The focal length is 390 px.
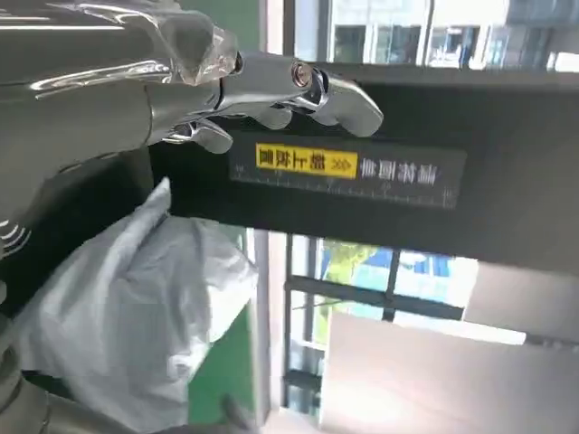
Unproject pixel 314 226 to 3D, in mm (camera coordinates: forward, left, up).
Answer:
(343, -22, -8)

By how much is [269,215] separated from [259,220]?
1.2cm

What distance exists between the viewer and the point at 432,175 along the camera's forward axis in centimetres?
29.4

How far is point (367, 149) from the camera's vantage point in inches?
11.97

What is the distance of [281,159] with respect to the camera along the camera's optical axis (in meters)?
0.330

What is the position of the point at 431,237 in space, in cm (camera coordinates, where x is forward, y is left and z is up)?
(31.1, -11.3, -1.6)

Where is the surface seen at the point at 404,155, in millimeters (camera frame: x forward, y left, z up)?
(296, -87, 47)

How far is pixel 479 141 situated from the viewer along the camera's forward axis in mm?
275

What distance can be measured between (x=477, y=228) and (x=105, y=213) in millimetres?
305

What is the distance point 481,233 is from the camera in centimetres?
29.7

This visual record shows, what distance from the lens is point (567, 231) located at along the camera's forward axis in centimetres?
27.6

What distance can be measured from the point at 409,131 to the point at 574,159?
0.109 metres

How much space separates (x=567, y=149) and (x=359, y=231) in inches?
6.14

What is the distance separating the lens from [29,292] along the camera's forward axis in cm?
27.1

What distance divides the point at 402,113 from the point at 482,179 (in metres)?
0.076

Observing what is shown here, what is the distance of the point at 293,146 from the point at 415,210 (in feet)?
0.365

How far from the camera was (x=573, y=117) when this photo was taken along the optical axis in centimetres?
25.0

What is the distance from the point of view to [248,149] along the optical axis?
1.104 ft
